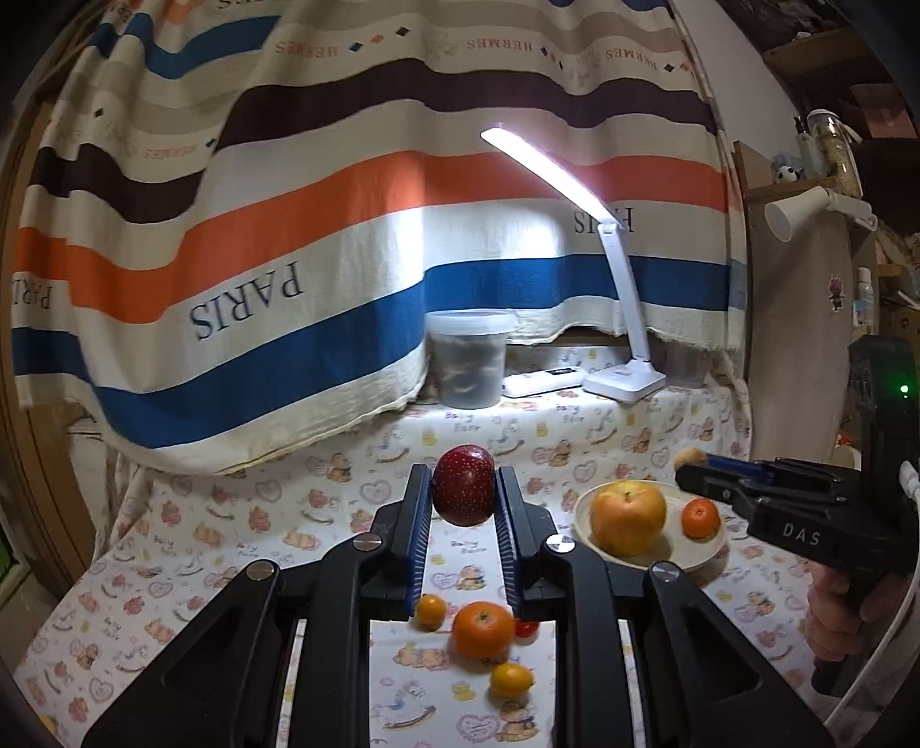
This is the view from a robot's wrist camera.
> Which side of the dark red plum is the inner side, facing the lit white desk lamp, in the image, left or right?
right
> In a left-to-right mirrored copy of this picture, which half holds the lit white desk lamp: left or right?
left
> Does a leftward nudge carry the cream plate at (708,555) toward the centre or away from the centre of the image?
toward the centre
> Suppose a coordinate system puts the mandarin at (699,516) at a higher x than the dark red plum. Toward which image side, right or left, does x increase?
right
